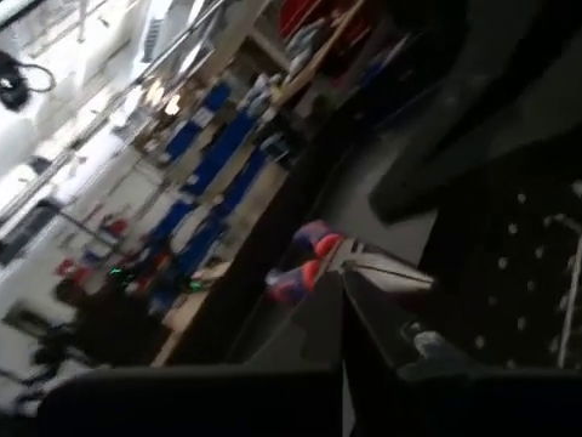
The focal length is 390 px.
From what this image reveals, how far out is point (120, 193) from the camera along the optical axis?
4.861 meters

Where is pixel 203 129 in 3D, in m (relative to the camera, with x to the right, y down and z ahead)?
(-1.105, -1.125, 5.033)

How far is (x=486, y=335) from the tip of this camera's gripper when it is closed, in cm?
18.8

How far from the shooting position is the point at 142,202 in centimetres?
489.0

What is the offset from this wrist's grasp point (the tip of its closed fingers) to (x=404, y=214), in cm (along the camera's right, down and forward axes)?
(2.1, -2.2, 1.9)

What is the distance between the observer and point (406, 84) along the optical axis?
0.313m

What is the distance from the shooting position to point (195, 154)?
16.730 ft

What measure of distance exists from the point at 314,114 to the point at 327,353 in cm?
370.1

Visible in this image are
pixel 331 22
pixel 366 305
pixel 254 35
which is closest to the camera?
pixel 366 305

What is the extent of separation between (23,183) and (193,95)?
2196 millimetres

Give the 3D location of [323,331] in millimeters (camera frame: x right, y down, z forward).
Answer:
(6, 20, 70)

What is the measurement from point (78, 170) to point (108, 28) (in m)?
1.663

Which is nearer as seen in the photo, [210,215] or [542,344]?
[542,344]

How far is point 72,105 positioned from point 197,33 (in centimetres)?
172.2

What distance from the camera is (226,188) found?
5080 mm

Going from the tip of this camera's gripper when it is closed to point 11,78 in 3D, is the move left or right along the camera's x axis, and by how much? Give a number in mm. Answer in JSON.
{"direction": "left", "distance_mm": 2638}

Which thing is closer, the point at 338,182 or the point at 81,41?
the point at 338,182

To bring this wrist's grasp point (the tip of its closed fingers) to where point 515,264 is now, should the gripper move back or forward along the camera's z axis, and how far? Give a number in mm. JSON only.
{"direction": "forward", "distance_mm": 165}

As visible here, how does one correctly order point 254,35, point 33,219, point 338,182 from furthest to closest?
point 254,35 → point 33,219 → point 338,182

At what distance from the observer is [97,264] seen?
4.565 m

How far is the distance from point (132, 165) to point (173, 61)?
138.5cm

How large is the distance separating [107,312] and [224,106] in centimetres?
349.2

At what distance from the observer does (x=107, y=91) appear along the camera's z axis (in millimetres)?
4885

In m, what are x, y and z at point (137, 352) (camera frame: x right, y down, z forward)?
(-0.795, 0.697, 2.068)

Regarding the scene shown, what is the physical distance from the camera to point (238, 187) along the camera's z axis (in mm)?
5051

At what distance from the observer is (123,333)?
6.746 feet
